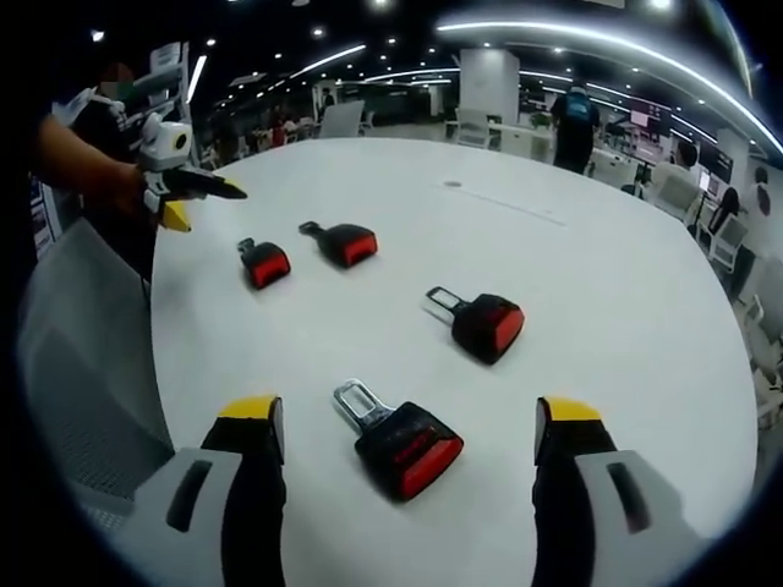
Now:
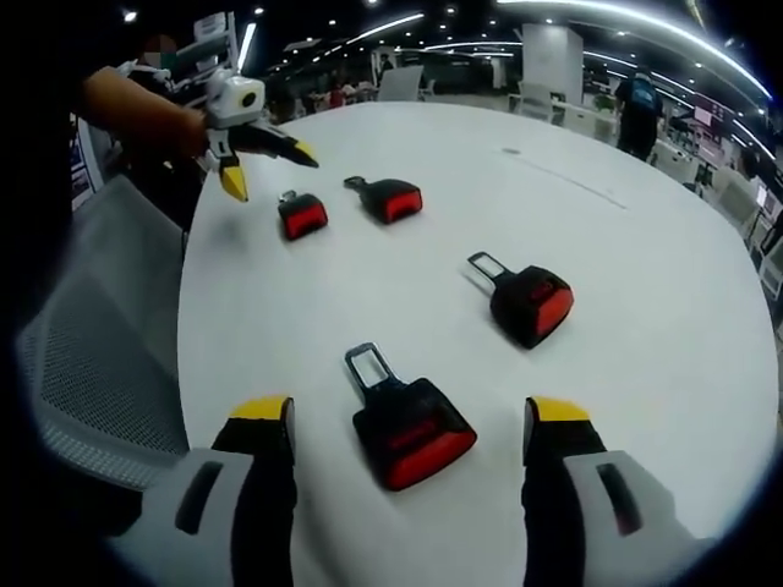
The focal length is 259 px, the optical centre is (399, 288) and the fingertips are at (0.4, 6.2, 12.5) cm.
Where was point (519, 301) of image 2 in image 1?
[477, 325]
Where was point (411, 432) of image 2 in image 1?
[408, 447]
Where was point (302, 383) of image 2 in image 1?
[298, 424]
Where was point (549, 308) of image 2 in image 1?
[504, 328]
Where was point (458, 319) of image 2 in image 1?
[425, 348]
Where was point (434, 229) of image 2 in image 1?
[391, 268]
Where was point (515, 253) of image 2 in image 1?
[467, 284]
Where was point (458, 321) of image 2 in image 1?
[425, 349]
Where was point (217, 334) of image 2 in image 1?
[202, 386]
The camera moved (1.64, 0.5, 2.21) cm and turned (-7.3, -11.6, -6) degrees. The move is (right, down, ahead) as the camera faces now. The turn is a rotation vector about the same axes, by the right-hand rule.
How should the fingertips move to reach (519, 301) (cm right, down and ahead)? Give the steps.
In image 1: (477, 325)
Lens distortion: too large to triangulate
Depth ≈ 15.2 cm
Right of the camera ≈ 7.6 cm
Down from the camera ≈ 0.8 cm
From the fingertips = (right, down, depth) - fingertips = (7.6, 0.8, 15.2) - (0.4, 6.2, 12.5) = (7.2, -5.4, 2.7) cm
Between the fingers? no
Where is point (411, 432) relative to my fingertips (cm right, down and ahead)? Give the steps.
In image 1: (408, 447)
Lens distortion: too large to triangulate
Depth ≈ 10.4 cm
Right of the camera ≈ 0.5 cm
Down from the camera ≈ 6.5 cm
From the fingertips = (right, down, depth) - fingertips = (0.5, 6.5, 10.4) - (0.4, 6.2, 12.5) = (0.1, 0.3, -2.1) cm
Between the fingers? yes
